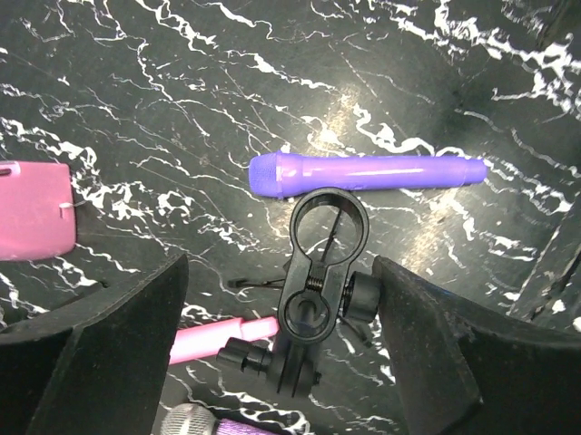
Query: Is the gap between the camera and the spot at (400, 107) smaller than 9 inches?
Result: No.
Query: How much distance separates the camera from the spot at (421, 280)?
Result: 4.5 inches.
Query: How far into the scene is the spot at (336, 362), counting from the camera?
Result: 15.2 inches.
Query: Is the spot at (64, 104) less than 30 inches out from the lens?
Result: Yes.
